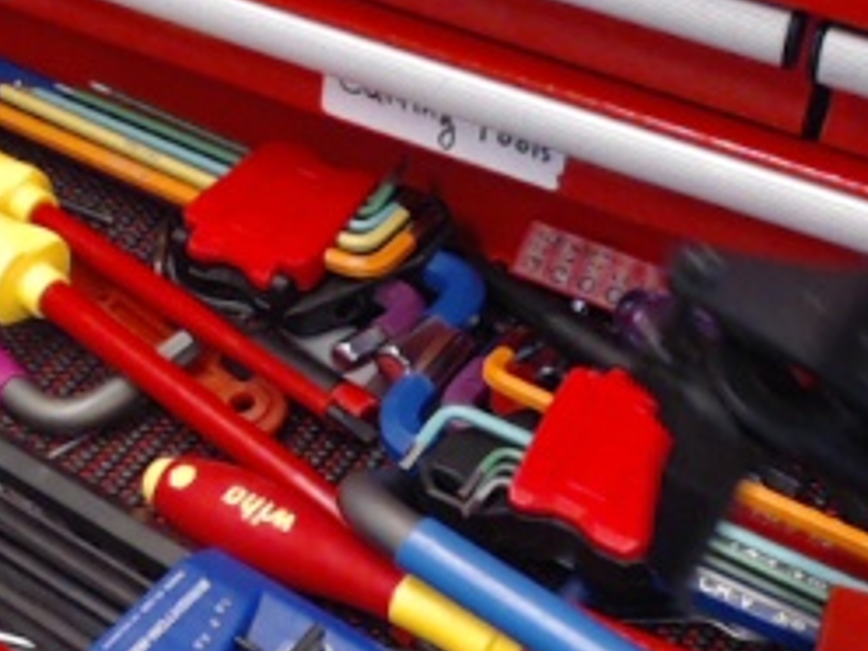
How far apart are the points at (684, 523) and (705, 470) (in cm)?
1.5
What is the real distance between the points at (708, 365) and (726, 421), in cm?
1.0
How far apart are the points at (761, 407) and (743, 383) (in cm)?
0.6
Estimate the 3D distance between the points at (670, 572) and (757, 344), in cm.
5.1
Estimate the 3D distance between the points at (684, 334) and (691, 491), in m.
0.03
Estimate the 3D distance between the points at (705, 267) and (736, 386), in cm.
2.1
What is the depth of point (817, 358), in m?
0.35
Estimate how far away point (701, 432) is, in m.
0.36
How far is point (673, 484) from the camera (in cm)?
37.4
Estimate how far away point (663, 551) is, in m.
0.39
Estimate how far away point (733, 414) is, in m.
0.36
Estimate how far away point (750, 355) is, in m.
0.36
